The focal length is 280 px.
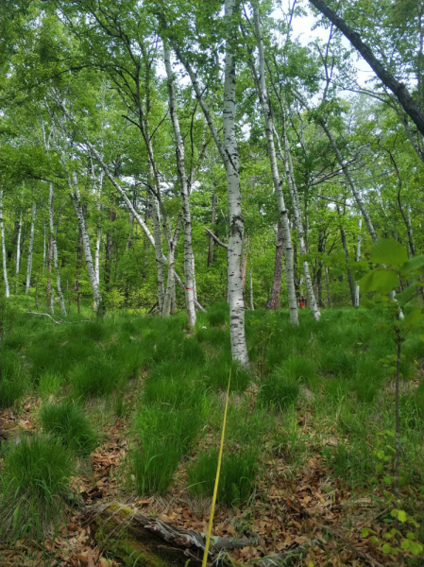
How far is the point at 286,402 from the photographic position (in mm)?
2859

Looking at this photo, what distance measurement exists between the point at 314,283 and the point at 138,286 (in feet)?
36.7

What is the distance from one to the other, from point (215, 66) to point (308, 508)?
589cm

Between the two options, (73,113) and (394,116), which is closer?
(394,116)

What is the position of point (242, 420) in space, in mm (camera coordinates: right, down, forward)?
(269, 1221, 2496)

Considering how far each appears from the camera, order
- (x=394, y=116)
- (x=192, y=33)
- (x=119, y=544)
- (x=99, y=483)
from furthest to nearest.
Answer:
(x=394, y=116)
(x=192, y=33)
(x=99, y=483)
(x=119, y=544)

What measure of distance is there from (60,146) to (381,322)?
36.5 ft

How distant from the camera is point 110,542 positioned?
1.48 m

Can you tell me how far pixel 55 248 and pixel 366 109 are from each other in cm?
2044

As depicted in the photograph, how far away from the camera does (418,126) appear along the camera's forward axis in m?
2.74

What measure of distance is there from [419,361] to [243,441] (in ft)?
10.1

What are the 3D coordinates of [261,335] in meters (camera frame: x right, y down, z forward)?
(0.72, 0.77, 4.12)

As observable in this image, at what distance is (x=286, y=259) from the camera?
646 centimetres

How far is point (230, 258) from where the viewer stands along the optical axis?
4023 mm

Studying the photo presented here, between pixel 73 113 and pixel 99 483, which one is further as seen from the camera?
pixel 73 113

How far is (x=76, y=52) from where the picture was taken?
888 centimetres

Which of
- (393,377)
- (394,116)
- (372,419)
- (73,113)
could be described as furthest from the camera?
(73,113)

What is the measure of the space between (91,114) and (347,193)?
12.4 meters

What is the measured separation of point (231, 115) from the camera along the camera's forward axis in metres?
4.15

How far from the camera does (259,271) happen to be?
792 inches

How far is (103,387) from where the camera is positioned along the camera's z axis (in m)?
3.14

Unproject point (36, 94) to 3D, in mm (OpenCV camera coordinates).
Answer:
(-4464, -4812, 7137)

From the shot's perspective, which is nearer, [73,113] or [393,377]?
[393,377]
